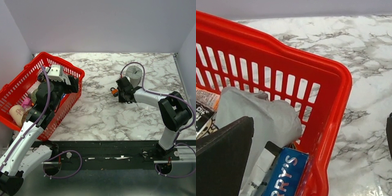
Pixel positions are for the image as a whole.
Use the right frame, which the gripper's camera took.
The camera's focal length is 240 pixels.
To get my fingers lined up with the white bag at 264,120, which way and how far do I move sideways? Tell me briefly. Best guess: 6.5 cm left.
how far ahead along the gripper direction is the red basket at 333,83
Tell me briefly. Looks like 10.0 cm.
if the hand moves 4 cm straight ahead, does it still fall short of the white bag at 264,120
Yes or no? yes
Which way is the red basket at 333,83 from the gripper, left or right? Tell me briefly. Looks like right.
